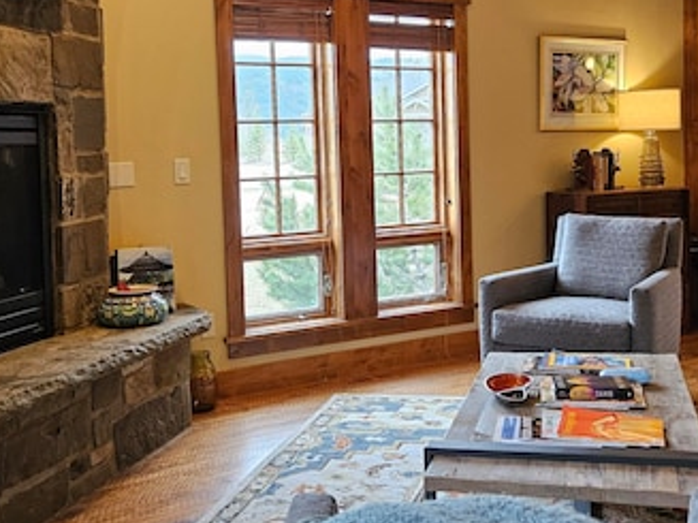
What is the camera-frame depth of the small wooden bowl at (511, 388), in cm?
245.7
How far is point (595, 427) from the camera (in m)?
2.143
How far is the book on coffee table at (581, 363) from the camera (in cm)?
281.9
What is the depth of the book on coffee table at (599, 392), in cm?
242.4
